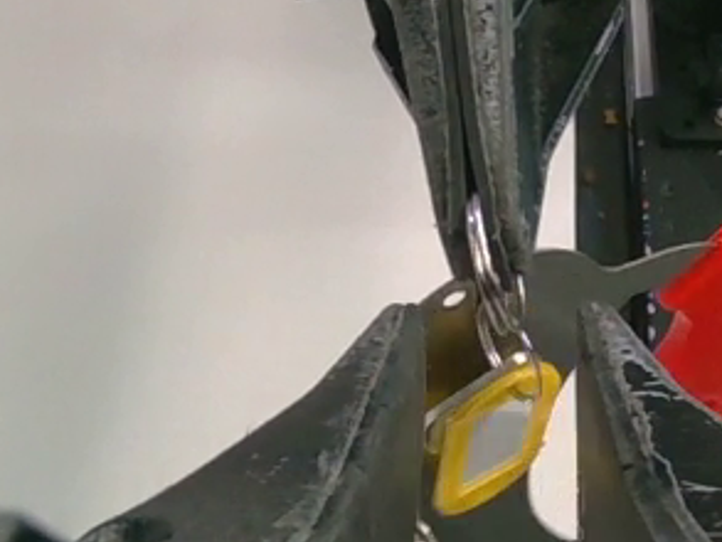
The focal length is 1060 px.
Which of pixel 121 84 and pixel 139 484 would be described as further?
pixel 121 84

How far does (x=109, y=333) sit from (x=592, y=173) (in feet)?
0.840

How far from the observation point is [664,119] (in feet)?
1.796

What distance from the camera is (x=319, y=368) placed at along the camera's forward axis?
1.664 feet

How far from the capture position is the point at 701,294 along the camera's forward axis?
0.663 ft

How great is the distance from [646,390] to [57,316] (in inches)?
18.12

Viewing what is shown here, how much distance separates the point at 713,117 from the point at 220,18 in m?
0.288

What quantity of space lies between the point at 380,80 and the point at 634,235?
6.61 inches

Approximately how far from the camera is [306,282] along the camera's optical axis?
531mm

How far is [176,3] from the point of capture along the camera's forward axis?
0.634 m

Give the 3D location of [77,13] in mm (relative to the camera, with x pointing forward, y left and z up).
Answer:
(637, 163, 151)

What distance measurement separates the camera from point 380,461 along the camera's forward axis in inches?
3.89

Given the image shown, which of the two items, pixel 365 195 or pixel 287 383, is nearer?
pixel 287 383

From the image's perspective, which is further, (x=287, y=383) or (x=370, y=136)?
(x=370, y=136)

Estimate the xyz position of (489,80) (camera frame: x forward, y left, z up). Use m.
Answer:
(0.153, -0.019, 0.028)

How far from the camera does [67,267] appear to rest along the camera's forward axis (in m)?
0.547

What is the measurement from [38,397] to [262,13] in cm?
25.3

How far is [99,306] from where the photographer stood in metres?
0.535

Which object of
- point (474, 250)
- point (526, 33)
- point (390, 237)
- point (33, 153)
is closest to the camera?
point (474, 250)

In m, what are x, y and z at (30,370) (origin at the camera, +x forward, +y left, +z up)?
(0.521, 0.150, -0.045)

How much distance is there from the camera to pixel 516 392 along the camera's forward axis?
164mm

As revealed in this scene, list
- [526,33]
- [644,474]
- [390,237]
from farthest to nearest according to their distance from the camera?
[390,237] → [526,33] → [644,474]
